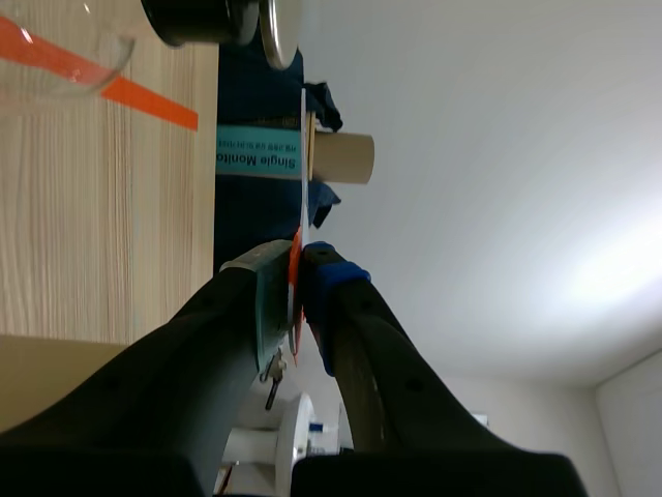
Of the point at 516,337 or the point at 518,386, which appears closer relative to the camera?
the point at 516,337

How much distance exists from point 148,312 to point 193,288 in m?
0.103

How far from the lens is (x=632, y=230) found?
4.283 feet

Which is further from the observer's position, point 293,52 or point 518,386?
point 518,386

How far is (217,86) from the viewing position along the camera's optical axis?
518 mm

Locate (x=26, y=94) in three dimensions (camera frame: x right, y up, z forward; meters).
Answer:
(-0.166, 0.081, 0.213)

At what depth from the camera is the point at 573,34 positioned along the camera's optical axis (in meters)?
0.867

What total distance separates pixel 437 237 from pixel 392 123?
51.1 centimetres

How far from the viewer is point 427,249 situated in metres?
1.498

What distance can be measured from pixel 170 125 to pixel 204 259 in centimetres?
16.9

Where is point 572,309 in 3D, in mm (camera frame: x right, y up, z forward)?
(1008, -270, 1721)

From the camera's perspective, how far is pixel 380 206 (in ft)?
4.401

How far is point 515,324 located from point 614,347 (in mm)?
547

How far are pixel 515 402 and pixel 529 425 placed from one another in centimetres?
13.8

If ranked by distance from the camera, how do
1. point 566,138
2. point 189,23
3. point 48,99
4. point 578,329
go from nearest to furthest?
1. point 189,23
2. point 48,99
3. point 566,138
4. point 578,329

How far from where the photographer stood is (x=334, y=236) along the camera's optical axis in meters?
1.496

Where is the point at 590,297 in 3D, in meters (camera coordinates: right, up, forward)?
(1.031, -0.211, 1.635)

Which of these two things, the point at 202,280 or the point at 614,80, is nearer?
the point at 202,280

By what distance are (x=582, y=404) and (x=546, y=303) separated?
3.726 ft

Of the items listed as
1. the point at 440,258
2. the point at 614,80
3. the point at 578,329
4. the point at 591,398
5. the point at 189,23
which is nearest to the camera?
the point at 189,23

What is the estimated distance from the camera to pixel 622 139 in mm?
1053

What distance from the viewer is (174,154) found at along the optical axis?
15.33 inches

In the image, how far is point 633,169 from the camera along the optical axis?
112.2cm
